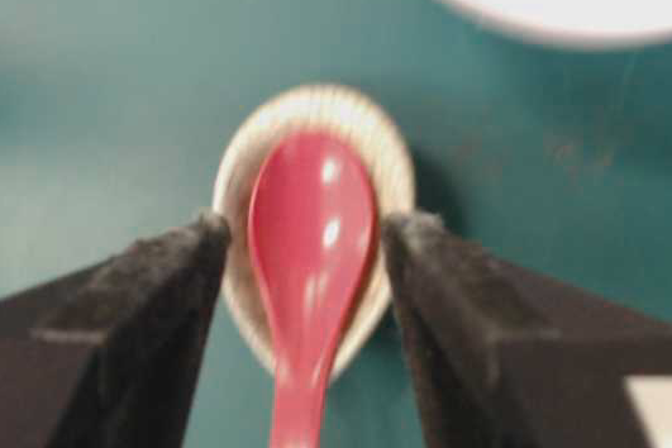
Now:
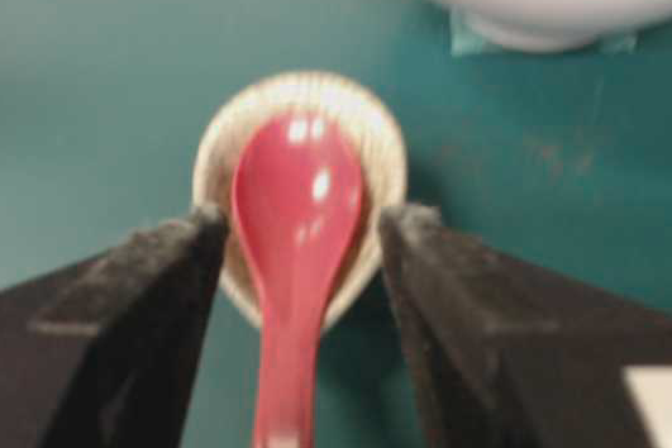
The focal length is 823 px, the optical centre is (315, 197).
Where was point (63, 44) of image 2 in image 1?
[87, 27]
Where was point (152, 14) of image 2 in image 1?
out of view
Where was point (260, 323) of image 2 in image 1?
[274, 360]
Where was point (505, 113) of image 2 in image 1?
[525, 107]
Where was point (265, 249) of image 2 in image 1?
[279, 283]
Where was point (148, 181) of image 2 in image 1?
[175, 184]
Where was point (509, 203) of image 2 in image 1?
[521, 211]
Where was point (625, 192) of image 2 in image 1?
[639, 200]
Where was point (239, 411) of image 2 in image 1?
[263, 421]
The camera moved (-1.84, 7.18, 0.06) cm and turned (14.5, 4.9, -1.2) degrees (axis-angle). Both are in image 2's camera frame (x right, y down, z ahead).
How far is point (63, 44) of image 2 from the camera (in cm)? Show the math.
Same point in image 1: (87, 27)
Lens distortion: small
With the camera's turn undone = (87, 27) rotated by (-14.5, -4.9, 1.2) degrees = (16, 231)
Parallax in y = 231 - 44 = 187 px
Pixels from centre = 231 - 197 = 34 px
Depth = (focal length * move down - pixels from centre * move ahead) / parallax = (823 * 7.18 - 34 * 0.06) / 187 = (5909.14 - 2.04) / 187 = 5907.1 / 187 = 31.6 cm
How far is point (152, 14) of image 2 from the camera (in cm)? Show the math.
Same point in image 1: out of view, so can't triangulate
Depth ≈ 32.6 cm
